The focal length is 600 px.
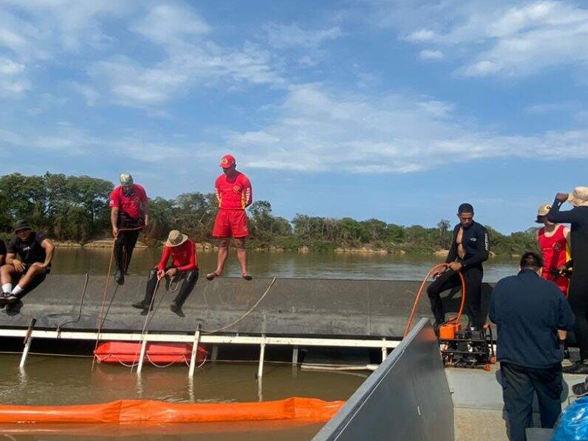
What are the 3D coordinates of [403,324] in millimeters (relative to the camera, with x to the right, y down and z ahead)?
(1552, 1483, 8553)

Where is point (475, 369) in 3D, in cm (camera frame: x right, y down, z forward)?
(183, 150, 606)

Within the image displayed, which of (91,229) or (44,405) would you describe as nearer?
(44,405)

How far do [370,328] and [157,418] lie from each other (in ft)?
11.0

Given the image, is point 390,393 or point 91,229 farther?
point 91,229

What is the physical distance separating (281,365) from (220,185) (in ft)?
9.60

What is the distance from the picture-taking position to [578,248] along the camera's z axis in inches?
244

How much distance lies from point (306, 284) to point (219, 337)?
1527 millimetres

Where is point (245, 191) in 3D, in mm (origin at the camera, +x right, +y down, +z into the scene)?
(-748, -439, 9301)

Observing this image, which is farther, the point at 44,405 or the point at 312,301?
the point at 312,301

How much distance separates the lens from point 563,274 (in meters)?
7.75

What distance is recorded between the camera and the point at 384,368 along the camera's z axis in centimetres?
280

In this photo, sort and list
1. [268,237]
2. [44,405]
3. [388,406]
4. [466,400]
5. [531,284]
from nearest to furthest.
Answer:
[388,406], [531,284], [466,400], [44,405], [268,237]

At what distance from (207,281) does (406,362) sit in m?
6.54

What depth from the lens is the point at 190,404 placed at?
6867 millimetres

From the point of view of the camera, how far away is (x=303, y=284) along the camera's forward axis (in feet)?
30.4

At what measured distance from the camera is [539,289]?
450cm

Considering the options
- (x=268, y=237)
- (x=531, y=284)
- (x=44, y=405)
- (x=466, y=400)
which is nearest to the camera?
(x=531, y=284)

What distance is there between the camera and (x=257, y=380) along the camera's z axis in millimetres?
8473

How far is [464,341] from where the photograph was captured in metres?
6.29

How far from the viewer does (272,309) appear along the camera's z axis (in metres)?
8.99

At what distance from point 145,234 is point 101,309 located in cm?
171

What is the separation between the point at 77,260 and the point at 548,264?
27.5 metres
